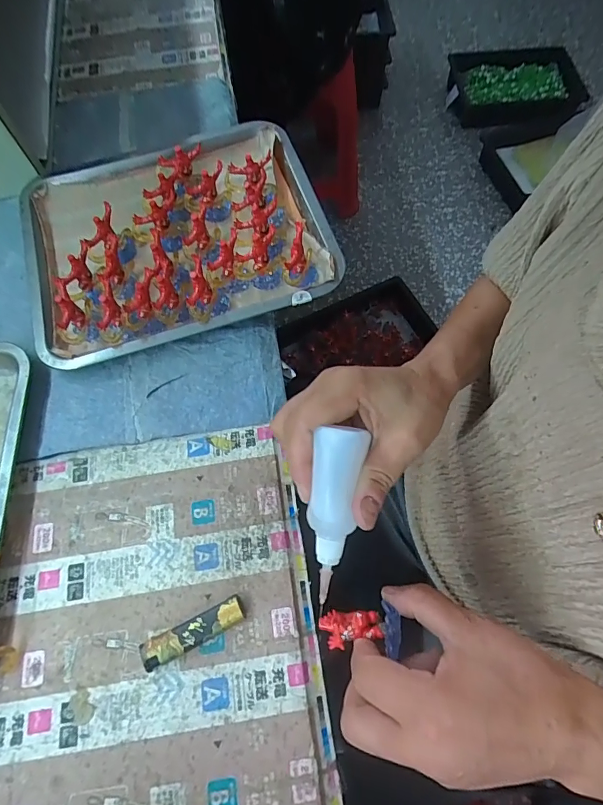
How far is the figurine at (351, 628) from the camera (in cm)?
27.6
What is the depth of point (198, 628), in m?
0.318
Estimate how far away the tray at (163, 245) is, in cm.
45.7
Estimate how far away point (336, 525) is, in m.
0.238
